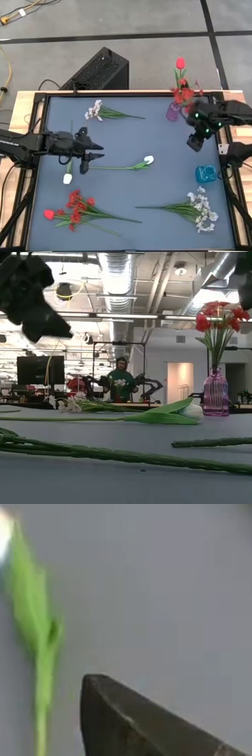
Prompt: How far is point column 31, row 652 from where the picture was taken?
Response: Somewhere near 12 inches.

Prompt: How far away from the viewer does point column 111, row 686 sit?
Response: I'd say 4 inches.

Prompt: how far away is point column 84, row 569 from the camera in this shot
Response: 14 inches or so.

